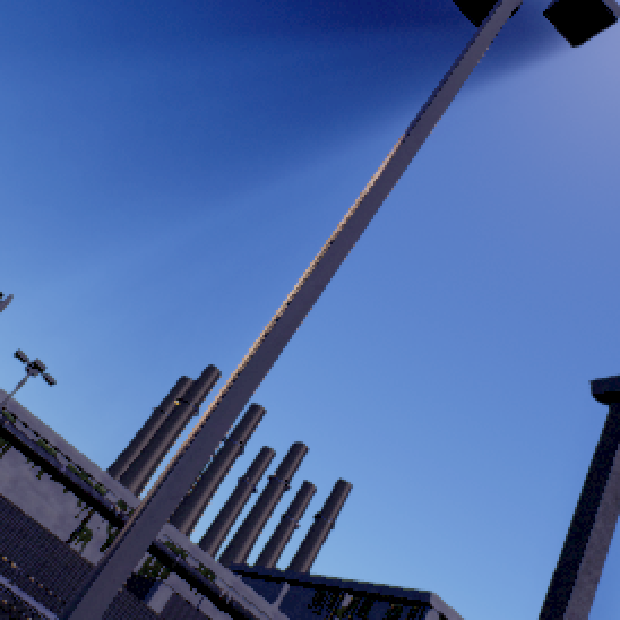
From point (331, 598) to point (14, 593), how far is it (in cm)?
3445

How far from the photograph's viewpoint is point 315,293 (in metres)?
5.92

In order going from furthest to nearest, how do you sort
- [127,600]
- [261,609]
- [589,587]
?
[261,609] → [127,600] → [589,587]

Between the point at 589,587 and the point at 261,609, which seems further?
the point at 261,609

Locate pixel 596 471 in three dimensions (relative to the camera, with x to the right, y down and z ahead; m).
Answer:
(2.68, 1.49, 6.93)

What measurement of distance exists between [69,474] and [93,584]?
46.9 meters

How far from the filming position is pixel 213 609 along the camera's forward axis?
173 ft

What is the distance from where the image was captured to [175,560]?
50596mm

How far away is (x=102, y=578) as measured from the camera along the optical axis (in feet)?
15.2

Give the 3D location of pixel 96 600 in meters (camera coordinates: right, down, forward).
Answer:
(-1.32, 1.77, 4.58)

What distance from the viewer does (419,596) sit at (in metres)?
50.1

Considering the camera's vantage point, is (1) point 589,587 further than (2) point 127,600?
No

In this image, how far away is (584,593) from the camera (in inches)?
248

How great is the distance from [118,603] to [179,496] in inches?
1218

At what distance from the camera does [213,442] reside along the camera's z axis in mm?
5198

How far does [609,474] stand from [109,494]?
47.9 meters

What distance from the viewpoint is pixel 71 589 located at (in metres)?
31.9

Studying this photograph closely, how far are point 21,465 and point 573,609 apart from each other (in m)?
47.9

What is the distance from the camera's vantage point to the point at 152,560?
51.2m

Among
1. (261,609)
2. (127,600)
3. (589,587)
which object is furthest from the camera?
(261,609)

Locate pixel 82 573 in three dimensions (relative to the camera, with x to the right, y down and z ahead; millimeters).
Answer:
(-9894, 11324, 32254)

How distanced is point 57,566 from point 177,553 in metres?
21.2

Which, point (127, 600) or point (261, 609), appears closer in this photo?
point (127, 600)
